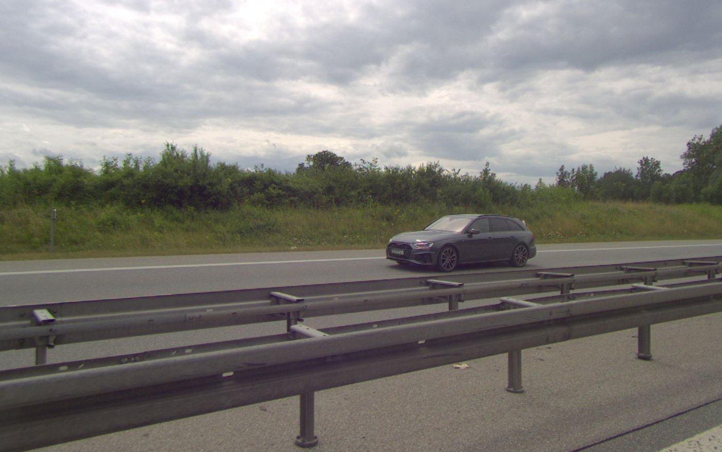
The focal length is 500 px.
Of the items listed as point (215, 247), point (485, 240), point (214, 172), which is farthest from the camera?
point (214, 172)

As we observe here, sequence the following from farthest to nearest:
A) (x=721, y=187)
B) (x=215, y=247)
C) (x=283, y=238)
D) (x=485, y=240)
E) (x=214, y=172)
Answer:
(x=721, y=187) > (x=214, y=172) > (x=283, y=238) > (x=215, y=247) > (x=485, y=240)

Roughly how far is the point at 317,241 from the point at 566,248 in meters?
8.13

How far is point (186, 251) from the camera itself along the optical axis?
14325 mm

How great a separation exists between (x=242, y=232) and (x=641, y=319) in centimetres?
1707

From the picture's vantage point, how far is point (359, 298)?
16.2 feet

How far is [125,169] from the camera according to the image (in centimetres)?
2041

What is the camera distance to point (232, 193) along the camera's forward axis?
23.0 m

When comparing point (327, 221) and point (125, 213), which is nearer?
point (125, 213)

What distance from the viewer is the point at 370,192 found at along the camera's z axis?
27934 mm

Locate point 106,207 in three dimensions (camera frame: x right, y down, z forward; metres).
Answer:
(-9.62, -0.67, 18.30)

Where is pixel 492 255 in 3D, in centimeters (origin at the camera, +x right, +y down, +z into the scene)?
(355, 76, 1420)

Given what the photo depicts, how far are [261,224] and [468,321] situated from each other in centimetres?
1835

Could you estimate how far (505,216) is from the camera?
3113 centimetres

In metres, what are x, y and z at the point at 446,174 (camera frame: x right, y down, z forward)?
(5.26, -3.11, 32.04)

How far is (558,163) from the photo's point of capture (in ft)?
144

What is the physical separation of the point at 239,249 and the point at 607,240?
58.5 feet

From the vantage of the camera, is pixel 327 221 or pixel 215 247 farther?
pixel 327 221

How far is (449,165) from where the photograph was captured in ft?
104

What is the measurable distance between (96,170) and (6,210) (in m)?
4.46

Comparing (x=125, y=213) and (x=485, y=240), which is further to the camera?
(x=125, y=213)

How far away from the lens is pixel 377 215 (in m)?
25.4

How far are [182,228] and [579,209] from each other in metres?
27.8
